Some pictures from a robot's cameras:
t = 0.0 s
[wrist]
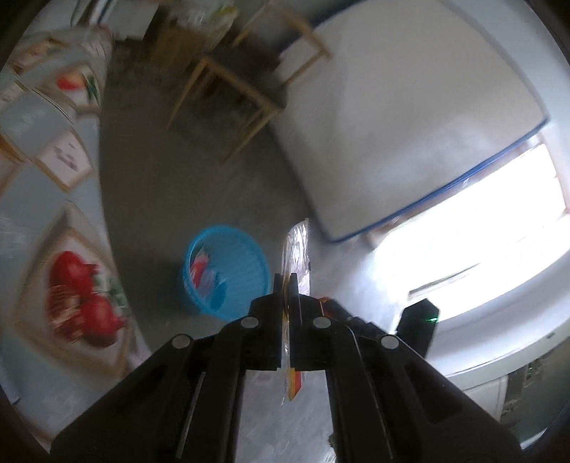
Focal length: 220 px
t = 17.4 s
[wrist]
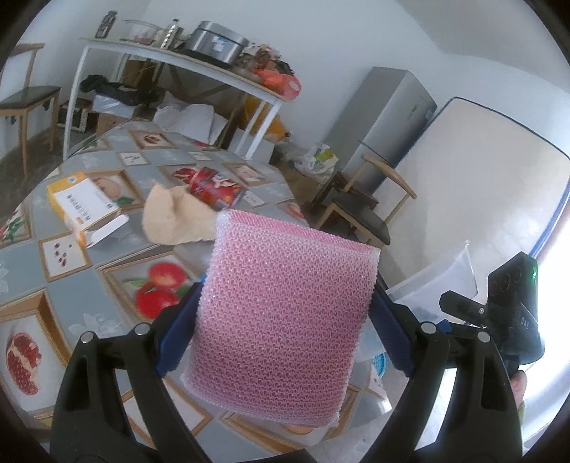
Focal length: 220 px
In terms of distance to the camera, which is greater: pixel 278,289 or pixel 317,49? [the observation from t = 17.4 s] pixel 317,49
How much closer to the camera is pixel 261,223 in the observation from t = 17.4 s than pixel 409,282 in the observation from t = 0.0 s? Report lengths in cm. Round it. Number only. 205
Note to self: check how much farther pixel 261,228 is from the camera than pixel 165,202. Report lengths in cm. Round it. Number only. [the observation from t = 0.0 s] 30
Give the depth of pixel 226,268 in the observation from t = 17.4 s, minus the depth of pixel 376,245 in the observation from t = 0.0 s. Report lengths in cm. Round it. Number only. -187
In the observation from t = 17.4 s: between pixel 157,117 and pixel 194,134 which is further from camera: pixel 194,134
